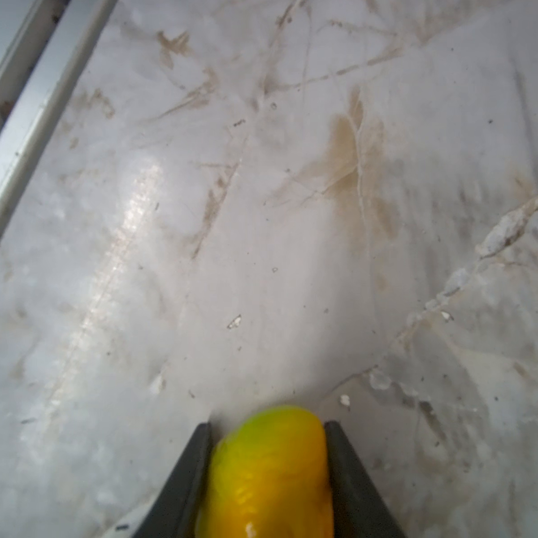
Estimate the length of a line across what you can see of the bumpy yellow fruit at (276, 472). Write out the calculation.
True span ~ 3.0 cm
Edge pixels: (208, 472), (327, 472)
Span in the image = 327 - 208 = 119 px
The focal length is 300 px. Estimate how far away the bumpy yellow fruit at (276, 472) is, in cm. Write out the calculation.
Distance from the camera = focal length * true span / span in the image = 300 * 3.0 / 119 = 7.6 cm
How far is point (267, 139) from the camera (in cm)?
11.5
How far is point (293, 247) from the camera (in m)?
0.111
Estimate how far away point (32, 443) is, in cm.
9.2
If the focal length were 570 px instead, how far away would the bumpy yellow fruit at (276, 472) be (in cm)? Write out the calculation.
Distance from the camera = focal length * true span / span in the image = 570 * 3.0 / 119 = 14.4 cm
